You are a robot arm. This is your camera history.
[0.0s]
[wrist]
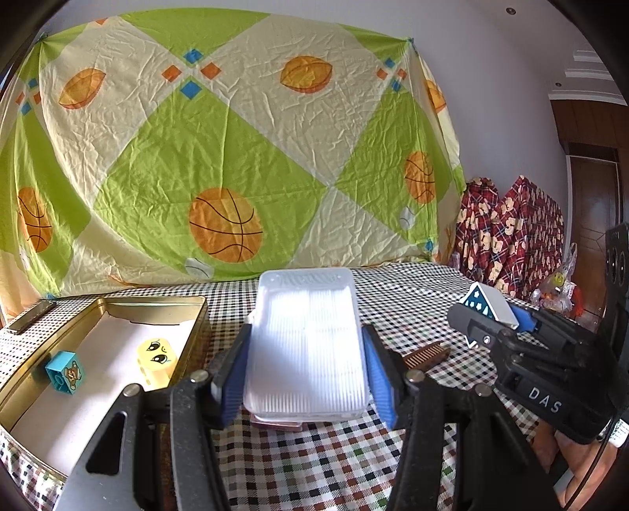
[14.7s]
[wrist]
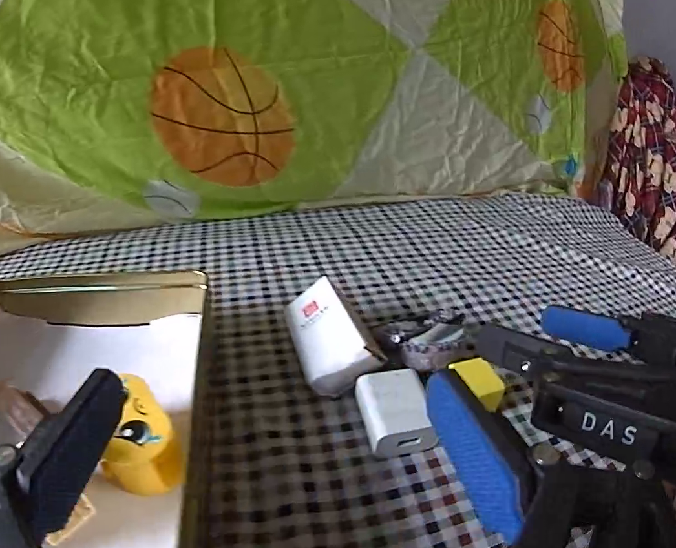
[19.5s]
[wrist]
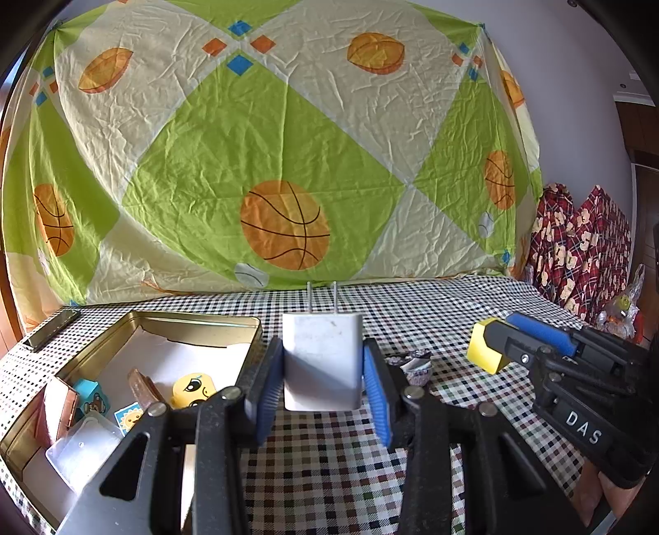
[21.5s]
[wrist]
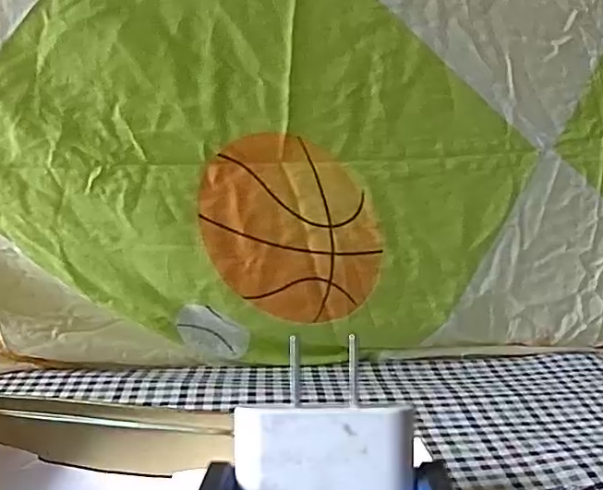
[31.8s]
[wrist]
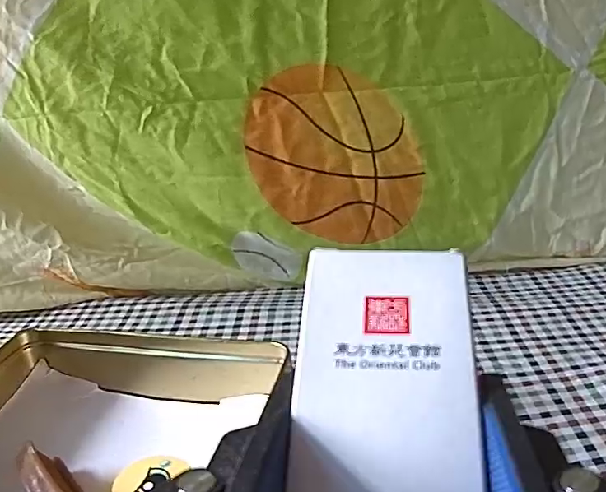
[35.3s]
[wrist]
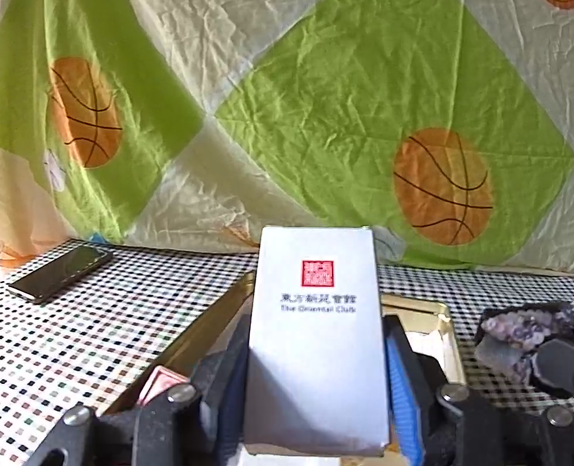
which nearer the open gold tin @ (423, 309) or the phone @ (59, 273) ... open gold tin
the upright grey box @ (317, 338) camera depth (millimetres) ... 102
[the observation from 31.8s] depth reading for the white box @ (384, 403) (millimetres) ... 101
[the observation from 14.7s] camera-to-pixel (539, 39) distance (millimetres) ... 479
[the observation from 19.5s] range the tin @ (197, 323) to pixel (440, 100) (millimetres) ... 618
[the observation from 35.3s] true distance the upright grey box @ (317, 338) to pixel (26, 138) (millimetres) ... 594
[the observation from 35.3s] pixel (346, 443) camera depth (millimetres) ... 85
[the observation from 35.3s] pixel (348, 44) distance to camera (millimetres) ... 390
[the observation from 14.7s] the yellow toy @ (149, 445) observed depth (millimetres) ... 147
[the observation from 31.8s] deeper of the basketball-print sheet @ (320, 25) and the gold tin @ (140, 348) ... basketball-print sheet
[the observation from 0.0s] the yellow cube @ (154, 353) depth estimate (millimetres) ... 192
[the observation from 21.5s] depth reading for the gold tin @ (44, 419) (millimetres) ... 306
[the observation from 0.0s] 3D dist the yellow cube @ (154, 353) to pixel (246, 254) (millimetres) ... 327
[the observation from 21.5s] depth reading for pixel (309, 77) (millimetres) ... 444
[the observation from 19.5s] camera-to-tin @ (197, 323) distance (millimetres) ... 276
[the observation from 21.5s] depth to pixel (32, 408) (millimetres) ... 306
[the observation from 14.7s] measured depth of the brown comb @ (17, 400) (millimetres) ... 156
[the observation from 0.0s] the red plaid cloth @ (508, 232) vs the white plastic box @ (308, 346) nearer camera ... white plastic box
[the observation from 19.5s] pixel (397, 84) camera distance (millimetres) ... 373
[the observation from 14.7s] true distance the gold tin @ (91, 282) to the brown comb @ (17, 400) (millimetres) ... 114
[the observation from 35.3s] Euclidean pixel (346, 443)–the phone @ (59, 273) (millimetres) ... 441
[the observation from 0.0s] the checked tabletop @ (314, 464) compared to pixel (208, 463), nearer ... pixel (208, 463)
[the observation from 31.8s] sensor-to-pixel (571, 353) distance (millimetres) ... 322
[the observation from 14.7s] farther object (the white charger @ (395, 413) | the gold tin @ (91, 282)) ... gold tin
